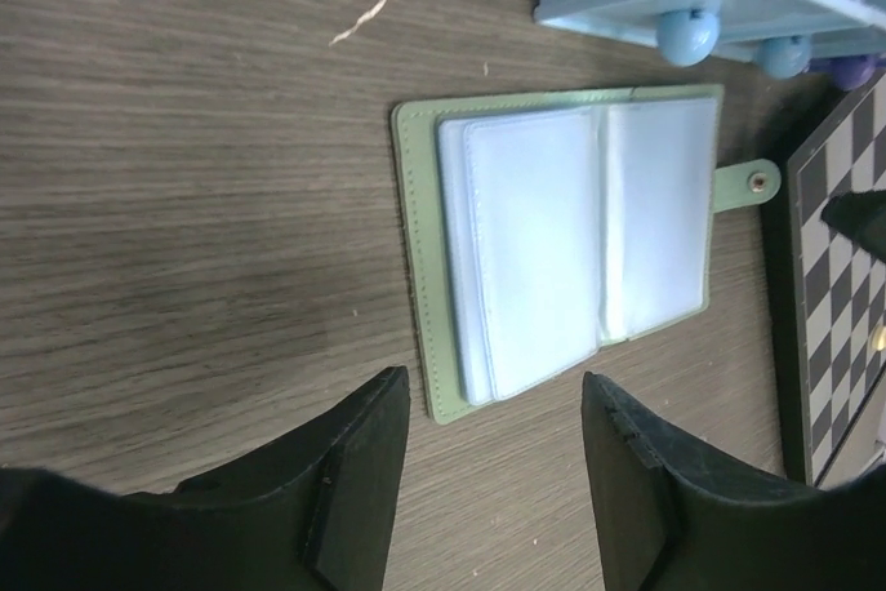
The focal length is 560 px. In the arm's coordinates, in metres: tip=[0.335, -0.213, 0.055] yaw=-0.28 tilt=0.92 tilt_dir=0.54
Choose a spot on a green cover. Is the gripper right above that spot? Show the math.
Green cover: at (417, 115)
Spot straight below the gripper: (408, 345)
Offset right in the picture ≈ 0.002 m
Offset up in the picture ≈ 0.069 m
Picture right, in the arm's axes = (cos(yaw), sin(yaw)) = (cos(-0.28), sin(-0.28)) = (0.961, -0.276)
Picture up, in the arm's axes = (-sin(yaw), cos(yaw)) = (0.276, 0.961)
Move = offset right · picture right + offset up · picture up = 0.002 · (0.961, -0.276) + 0.069 · (0.276, 0.961) = (0.021, 0.066) m
New position = tip + move = (0.335, -0.213) + (0.021, 0.066) = (0.356, -0.147) m
Distance to move = √(0.021² + 0.066²) = 0.069 m
Lined up (within 0.02 m)? 0.069 ≥ 0.02, so no
